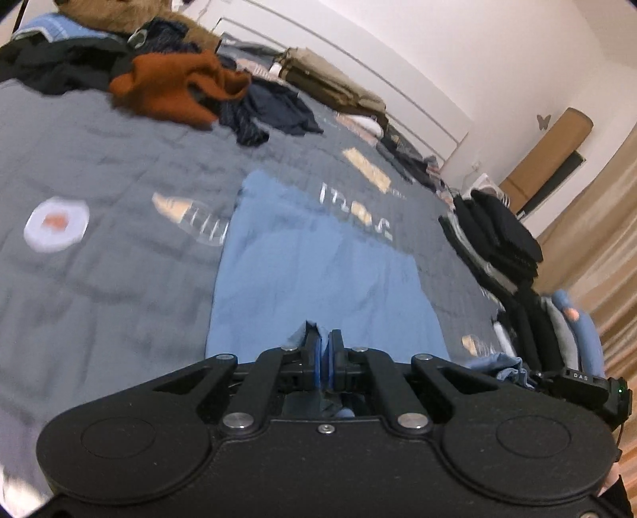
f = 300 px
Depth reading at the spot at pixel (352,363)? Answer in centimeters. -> Maybe 10.8 centimetres.
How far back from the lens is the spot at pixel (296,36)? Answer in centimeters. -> The camera is 132.5 centimetres from the spot at pixel (296,36).
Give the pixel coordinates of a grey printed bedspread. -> (100,166)
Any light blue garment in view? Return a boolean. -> True
